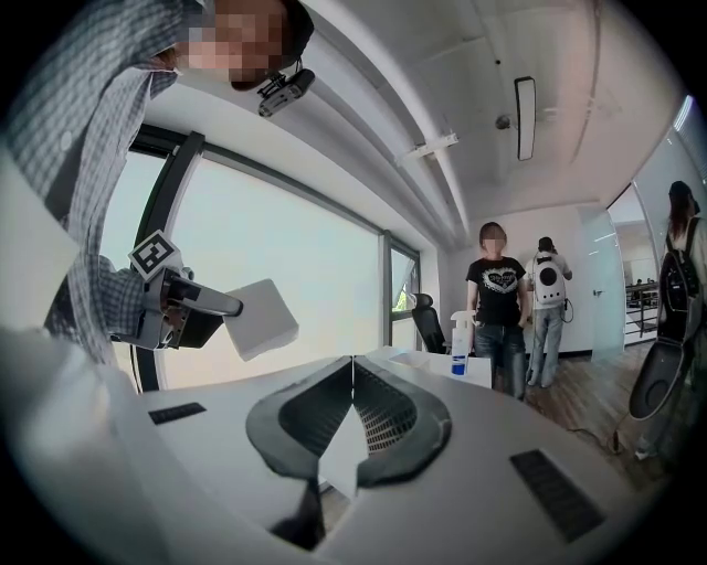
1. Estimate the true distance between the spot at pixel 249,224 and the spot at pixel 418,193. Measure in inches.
Approx. 57.5 inches
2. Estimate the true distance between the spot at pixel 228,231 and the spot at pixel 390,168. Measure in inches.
Approx. 46.3 inches
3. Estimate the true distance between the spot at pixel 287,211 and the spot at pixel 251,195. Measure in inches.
Approx. 9.9 inches
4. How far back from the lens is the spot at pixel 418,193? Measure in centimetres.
Approx. 146.6 centimetres
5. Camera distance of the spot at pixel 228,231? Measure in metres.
Approx. 0.744 metres
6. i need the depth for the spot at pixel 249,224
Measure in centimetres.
Approx. 83.2 centimetres
